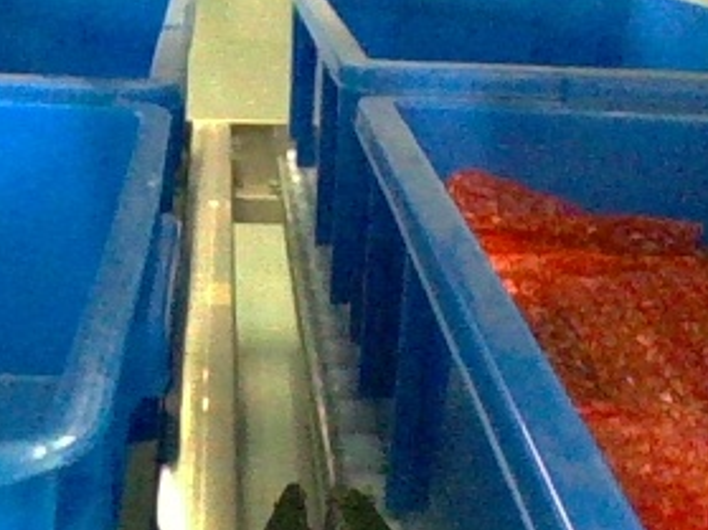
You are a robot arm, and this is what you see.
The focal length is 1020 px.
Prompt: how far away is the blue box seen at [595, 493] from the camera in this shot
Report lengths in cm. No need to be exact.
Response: roughly 23 cm

